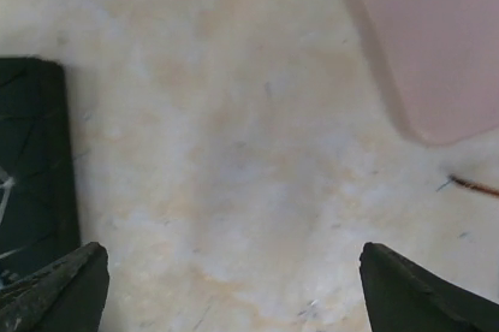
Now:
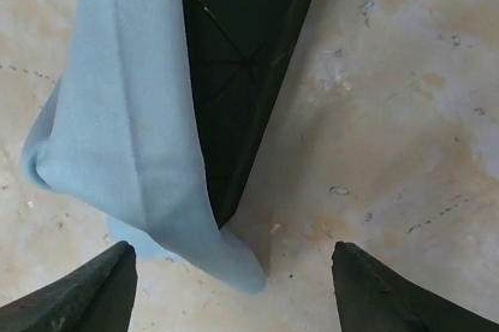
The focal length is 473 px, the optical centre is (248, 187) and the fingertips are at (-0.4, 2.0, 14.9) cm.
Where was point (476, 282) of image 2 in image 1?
out of view
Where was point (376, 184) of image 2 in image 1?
[164, 311]
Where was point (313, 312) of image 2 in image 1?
out of view
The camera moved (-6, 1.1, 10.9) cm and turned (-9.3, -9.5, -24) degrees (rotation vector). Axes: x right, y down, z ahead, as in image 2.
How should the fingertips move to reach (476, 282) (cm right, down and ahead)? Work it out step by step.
Same point in image 1: out of view, so can't triangulate
Depth ~ 15.3 cm
Right of the camera = (x - centre x) * depth / focal length = (476 - 248) * 15.3 / 473 = 7.4 cm
Down from the camera = (y - centre y) * depth / focal length = (282 - 187) * 15.3 / 473 = 3.1 cm
Offset = (right, down, depth) - fingertips = (7.4, 3.1, 15.3) - (-0.4, 2.0, 14.9) = (7.8, 1.1, 0.4) cm
Between the fingers? no
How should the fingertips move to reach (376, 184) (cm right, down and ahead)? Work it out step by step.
Same point in image 1: (164, 311)
Lens distortion: small
Corrected for the turn = (164, 311) rotated by (9.3, 9.5, 24) degrees = (217, 205)
Parallax in x = 217 - 376 = -159 px
Pixels from centre = 217 - 248 = -31 px
Depth = (focal length * move right - pixels from centre * move ahead) / parallax = (473 * (-6) - (-31) * 10.9) / (-159) = (-2838 - (-337.9)) / (-159) = -2500.1 / (-159) = 15.7 cm
Right of the camera = (x - centre x) * depth / focal length = (376 - 248) * 15.7 / 473 = 4.2 cm
Down from the camera = (y - centre y) * depth / focal length = (184 - 187) * 15.7 / 473 = -0.1 cm
Offset = (right, down, depth) - fingertips = (4.2, -0.1, 15.7) - (-0.4, 2.0, 14.9) = (4.6, -2.1, 0.8) cm
Between the fingers? no
